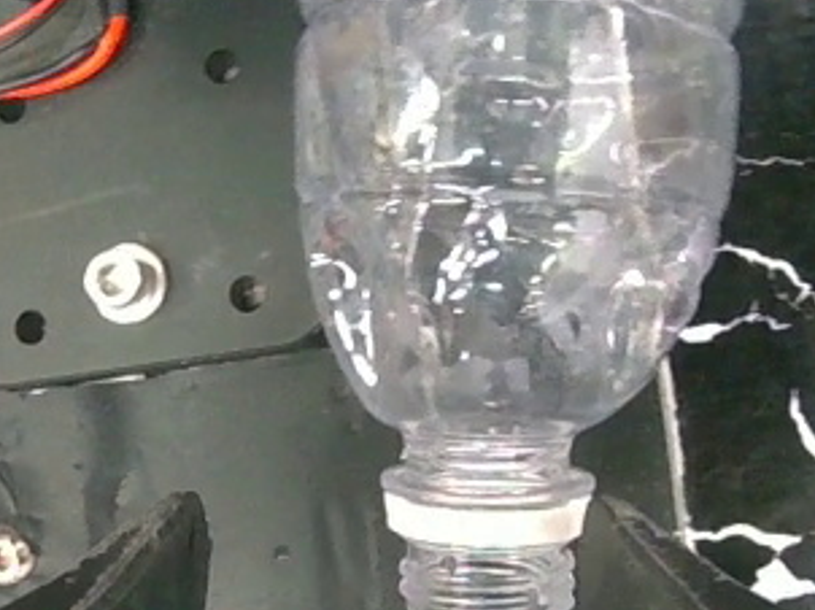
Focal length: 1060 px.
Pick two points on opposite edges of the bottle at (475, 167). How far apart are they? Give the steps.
Real size ~ 6.0 cm
Opposite edges: (297, 154), (728, 186)
Size in pixels = sqrt((728 - 297)**2 + (186 - 154)**2) = 432 px
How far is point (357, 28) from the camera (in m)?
0.14
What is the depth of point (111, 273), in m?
0.18
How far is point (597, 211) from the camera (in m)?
0.13
